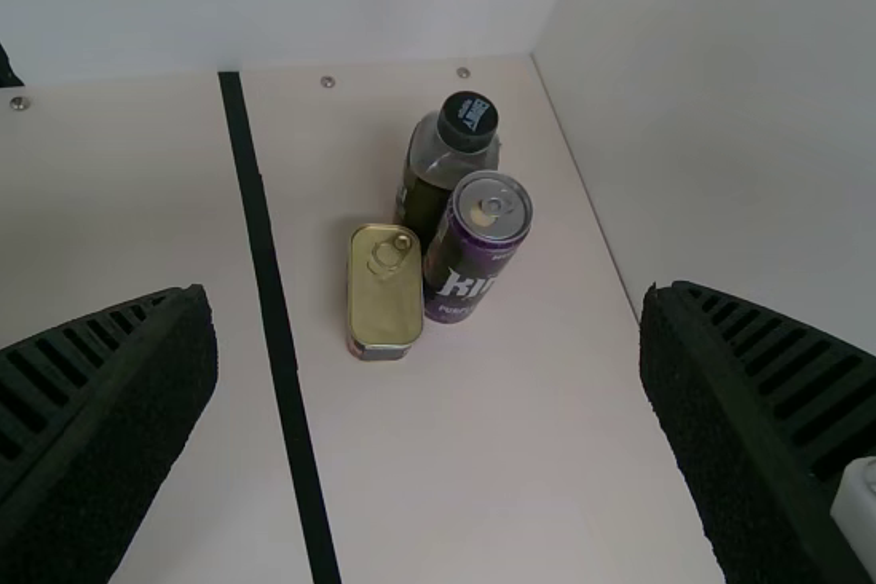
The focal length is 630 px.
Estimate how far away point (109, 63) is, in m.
0.531
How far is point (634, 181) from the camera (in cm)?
56.0
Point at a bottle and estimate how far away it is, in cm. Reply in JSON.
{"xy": [457, 142], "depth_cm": 42.2}
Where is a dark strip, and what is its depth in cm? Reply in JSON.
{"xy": [251, 182], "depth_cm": 54.1}
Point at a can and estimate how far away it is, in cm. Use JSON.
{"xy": [489, 217], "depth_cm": 40.8}
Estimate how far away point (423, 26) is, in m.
0.604
